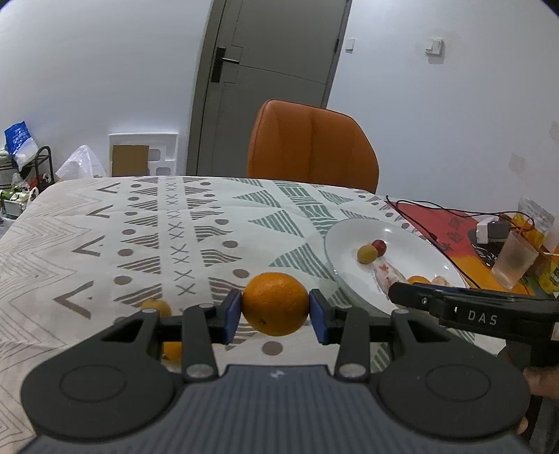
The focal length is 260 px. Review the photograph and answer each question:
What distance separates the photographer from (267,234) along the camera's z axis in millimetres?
349

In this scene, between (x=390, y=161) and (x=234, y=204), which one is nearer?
(x=234, y=204)

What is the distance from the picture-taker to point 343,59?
56.04 inches

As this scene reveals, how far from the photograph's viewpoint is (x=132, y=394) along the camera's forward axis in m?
0.045

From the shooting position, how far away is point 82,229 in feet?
0.895

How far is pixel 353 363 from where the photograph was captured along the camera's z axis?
0.206 feet

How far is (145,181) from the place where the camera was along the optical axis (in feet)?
1.381

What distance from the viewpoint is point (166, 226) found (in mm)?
318

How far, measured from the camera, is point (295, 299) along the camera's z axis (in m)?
0.131

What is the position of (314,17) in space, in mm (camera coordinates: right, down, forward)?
(250, -1438, 1273)

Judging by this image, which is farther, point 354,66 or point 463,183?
point 354,66

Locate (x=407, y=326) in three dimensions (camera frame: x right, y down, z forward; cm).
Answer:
(4.7, 3.3, 8.0)

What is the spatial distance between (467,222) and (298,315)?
782 mm

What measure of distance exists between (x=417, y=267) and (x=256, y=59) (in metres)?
1.565

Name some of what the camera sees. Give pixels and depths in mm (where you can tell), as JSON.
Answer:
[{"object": "orange chair", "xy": [311, 147], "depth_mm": 803}, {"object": "plastic cup", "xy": [514, 260]}, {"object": "juice box", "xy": [550, 276]}, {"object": "white plate", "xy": [349, 241], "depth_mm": 344}]

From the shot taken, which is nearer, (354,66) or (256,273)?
(256,273)

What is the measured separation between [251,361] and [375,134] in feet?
4.456

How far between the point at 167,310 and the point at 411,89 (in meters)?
1.297
